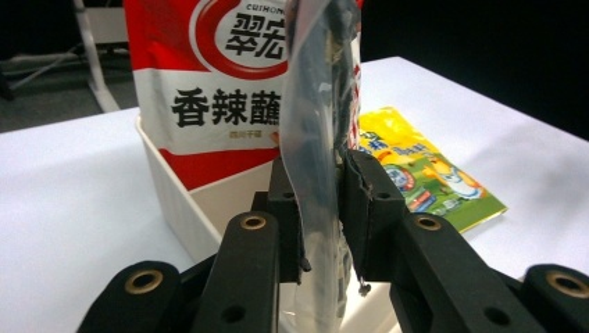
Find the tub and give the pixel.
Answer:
(167, 188)

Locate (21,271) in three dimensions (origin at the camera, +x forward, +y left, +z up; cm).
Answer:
(20.0, 18.2, -7.0)

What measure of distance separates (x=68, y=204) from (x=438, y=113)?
51.0 centimetres

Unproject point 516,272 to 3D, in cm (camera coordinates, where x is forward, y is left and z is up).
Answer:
(26.9, -19.9, -9.5)

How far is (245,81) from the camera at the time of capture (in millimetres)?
205

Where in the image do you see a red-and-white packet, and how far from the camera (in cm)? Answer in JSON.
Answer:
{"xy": [222, 83], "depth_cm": 19.9}

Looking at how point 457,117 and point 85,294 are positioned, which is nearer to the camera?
point 85,294

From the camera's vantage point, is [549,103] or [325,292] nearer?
[325,292]

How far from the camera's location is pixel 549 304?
52 millimetres

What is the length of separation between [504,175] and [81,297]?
460 mm

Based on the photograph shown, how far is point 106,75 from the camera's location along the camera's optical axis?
1656mm

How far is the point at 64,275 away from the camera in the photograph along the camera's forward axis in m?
0.203

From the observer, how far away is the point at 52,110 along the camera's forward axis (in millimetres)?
1367

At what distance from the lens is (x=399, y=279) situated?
0.240 feet

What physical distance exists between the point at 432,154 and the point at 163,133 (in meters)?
0.301

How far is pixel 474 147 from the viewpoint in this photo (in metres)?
0.431

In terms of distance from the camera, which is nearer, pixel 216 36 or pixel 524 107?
pixel 216 36

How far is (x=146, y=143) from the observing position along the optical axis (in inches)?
7.26

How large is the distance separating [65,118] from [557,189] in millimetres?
1677
